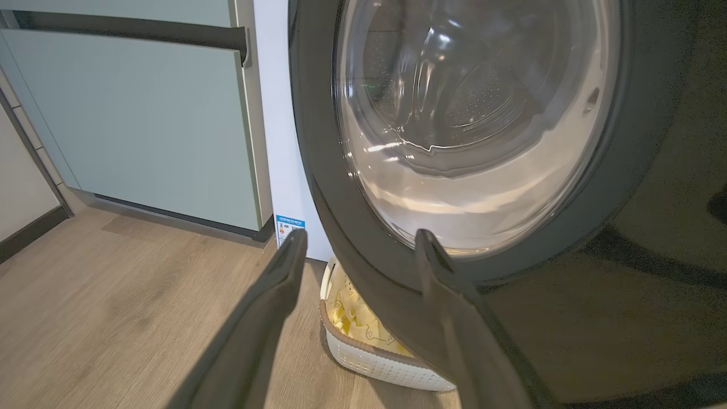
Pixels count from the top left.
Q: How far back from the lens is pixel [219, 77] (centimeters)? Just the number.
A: 43.4
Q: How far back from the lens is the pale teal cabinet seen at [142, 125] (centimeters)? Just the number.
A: 51.9
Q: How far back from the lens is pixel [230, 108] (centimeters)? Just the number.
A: 46.3
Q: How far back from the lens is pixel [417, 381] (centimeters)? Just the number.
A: 43.4
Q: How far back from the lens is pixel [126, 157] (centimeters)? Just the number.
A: 57.7
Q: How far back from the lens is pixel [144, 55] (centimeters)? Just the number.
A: 43.3
